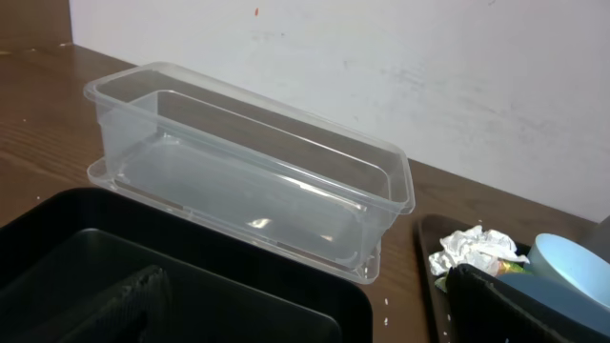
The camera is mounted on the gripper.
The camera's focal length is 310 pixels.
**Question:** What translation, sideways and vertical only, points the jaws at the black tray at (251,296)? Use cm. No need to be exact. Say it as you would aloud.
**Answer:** five centimetres left and fourteen centimetres down

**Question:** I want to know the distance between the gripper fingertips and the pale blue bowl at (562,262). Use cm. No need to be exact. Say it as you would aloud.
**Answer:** forty-four centimetres

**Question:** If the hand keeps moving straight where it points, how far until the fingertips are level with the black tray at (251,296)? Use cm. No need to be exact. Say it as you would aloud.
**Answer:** twelve centimetres

